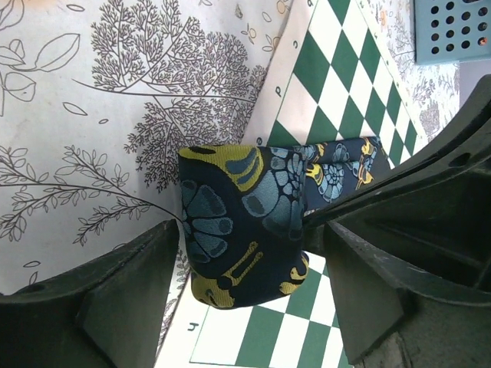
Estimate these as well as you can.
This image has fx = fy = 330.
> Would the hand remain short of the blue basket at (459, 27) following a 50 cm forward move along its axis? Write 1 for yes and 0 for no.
0
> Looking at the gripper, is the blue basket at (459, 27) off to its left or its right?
right
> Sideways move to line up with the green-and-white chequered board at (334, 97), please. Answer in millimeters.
67 mm to the right
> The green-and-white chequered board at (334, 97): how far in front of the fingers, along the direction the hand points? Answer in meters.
0.144 m
